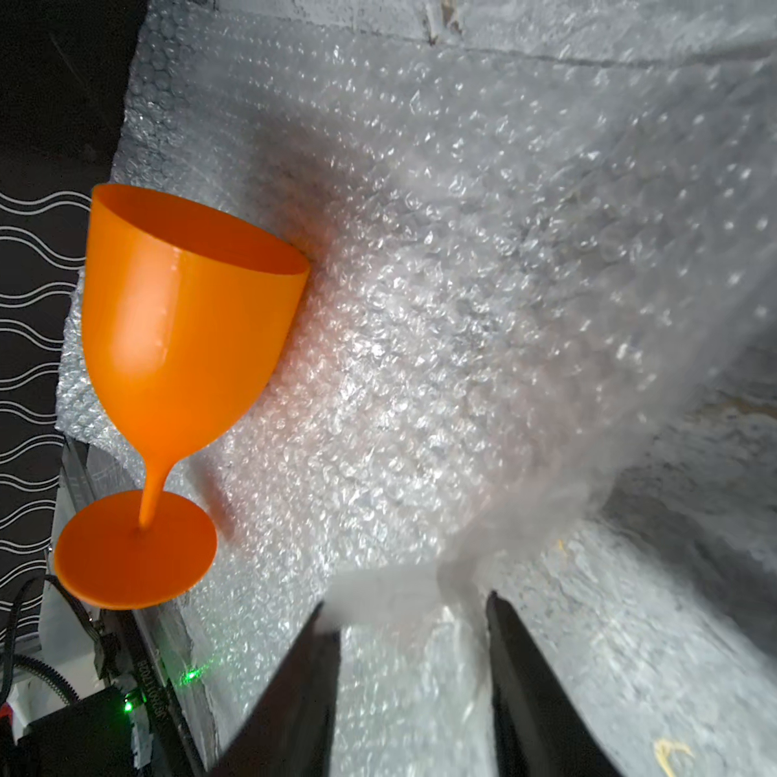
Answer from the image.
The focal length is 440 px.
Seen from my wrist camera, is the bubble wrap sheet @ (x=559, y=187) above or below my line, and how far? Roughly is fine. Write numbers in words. Up eight centimetres.
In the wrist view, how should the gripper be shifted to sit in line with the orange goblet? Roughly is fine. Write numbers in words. Left eight centimetres / up five centimetres.
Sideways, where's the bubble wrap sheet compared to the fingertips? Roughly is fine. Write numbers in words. Right four centimetres.
